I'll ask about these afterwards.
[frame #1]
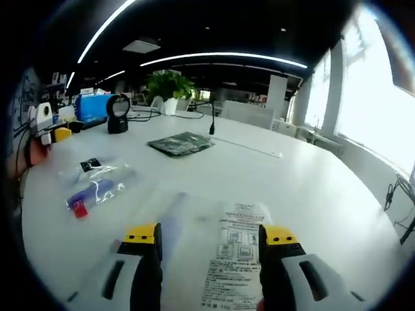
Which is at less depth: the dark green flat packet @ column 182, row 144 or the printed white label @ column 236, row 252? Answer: The printed white label.
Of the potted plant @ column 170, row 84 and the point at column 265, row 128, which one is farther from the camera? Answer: The point at column 265, row 128.
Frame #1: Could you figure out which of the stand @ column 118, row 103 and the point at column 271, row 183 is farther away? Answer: The stand @ column 118, row 103.
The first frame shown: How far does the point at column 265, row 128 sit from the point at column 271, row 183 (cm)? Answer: Roughly 84.7cm.
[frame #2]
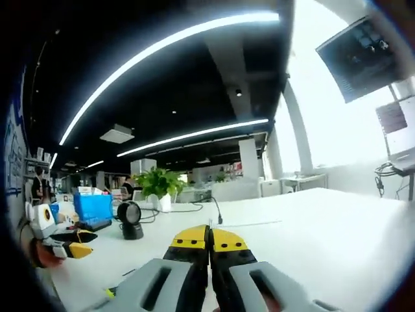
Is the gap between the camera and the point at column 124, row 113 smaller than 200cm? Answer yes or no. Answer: No.
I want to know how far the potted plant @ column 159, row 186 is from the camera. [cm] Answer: Roughly 86.6cm.
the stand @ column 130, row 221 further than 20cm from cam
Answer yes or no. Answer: Yes.
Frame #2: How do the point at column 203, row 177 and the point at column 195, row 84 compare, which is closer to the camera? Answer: The point at column 195, row 84.
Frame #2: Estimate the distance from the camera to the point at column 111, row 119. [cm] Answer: Roughly 285.3cm.
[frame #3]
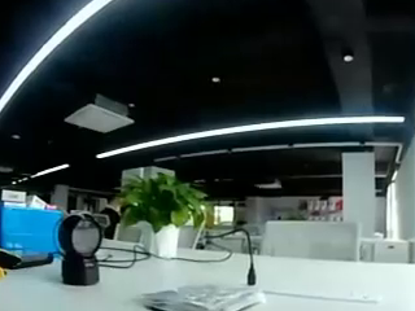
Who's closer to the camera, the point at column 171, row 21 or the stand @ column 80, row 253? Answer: The stand @ column 80, row 253.
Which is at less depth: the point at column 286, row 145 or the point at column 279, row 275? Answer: The point at column 279, row 275.
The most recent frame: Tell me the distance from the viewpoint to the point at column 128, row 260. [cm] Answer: Roughly 77.6cm.
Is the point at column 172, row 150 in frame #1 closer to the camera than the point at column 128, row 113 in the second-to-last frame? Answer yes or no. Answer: Yes.
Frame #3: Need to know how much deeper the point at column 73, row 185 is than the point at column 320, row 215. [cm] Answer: Roughly 104.9cm.
